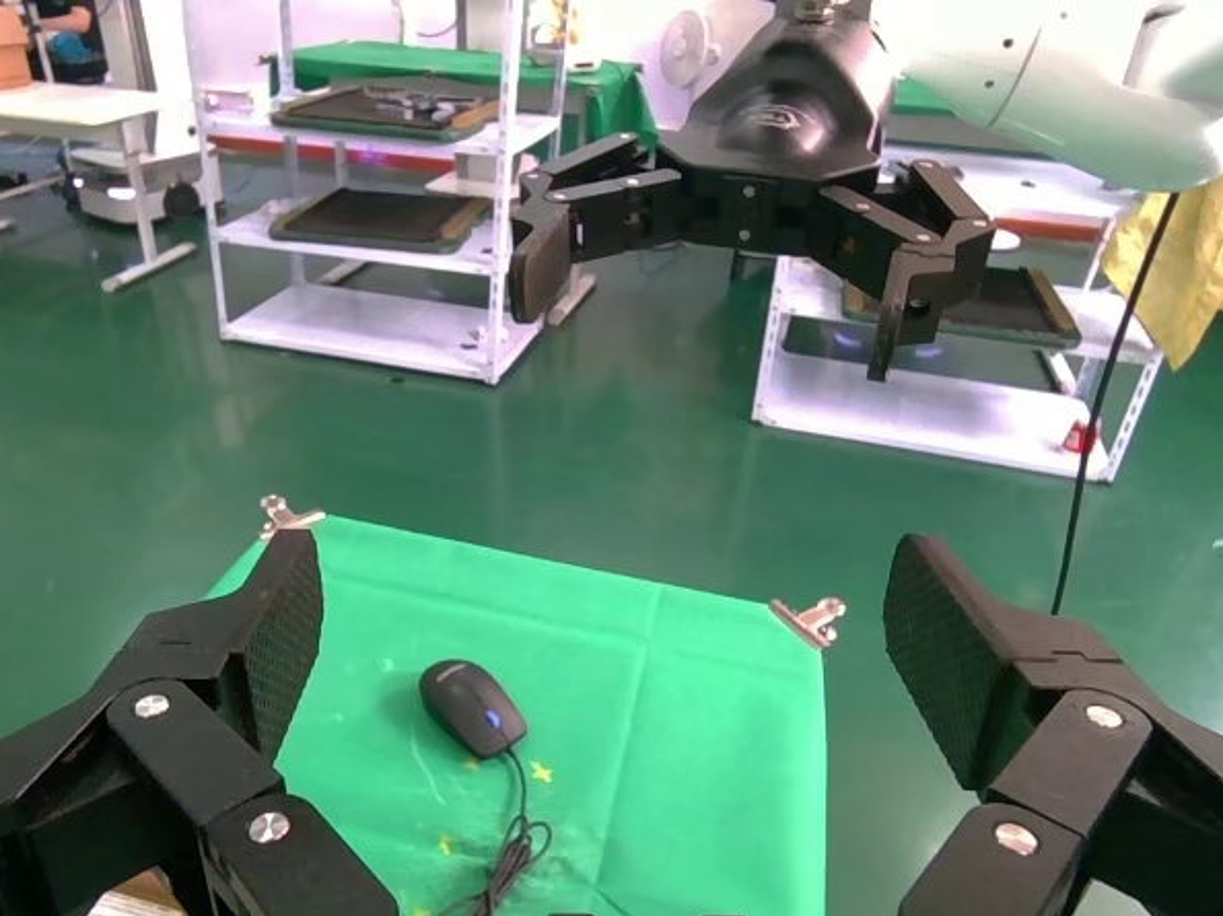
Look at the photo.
1. Would the mouse at <472, 709> make it through a 2.9 cm-wide passage?
no
